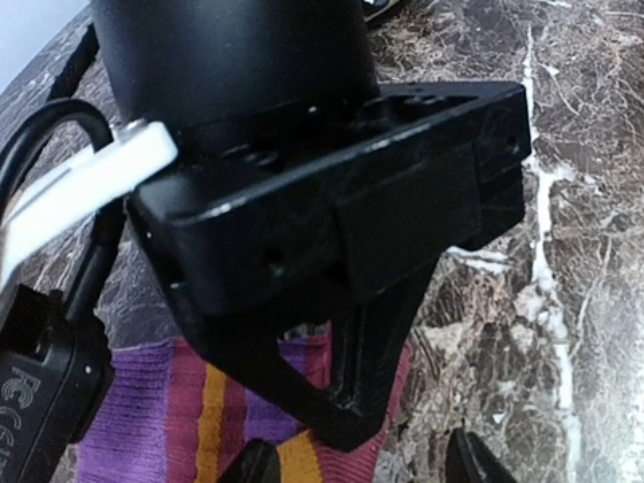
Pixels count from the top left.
As far as I can tell, the surface at column 133, row 44 is 6.6 cm from the camera.
The surface at column 169, row 160 appears at a camera distance of 6.9 cm.
Looking at the surface at column 589, row 344 and the surface at column 325, row 420, the one further back is the surface at column 589, row 344.
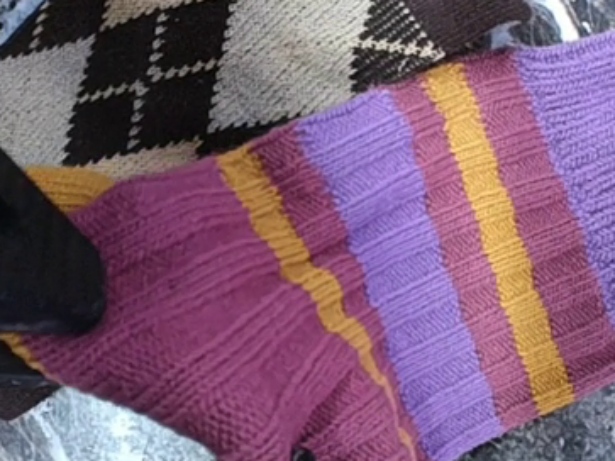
As far as I can tell, the surface at column 236, row 260 is 9.6 cm from the camera.
The surface at column 46, row 361 appears at a camera distance of 7.1 cm.
Looking at the surface at column 248, row 9 and the surface at column 109, row 377, the one further back is the surface at column 248, row 9.
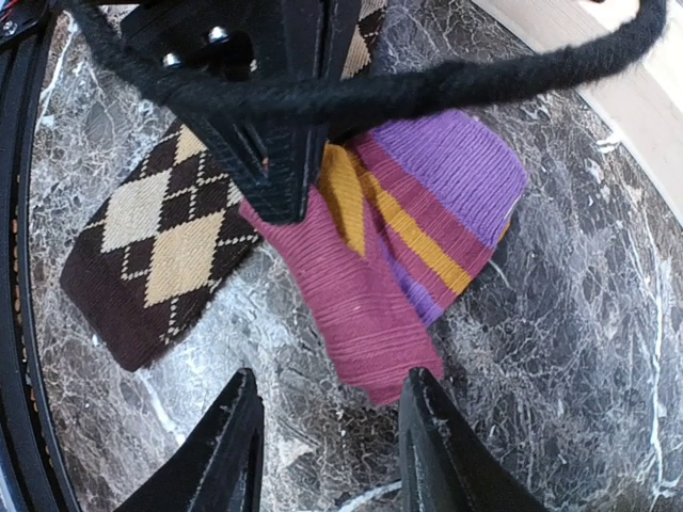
As far as I can tell, the surface at column 157, row 115 is 17.4 cm from the camera.
The surface at column 22, row 257 appears at a camera distance of 15.7 cm.
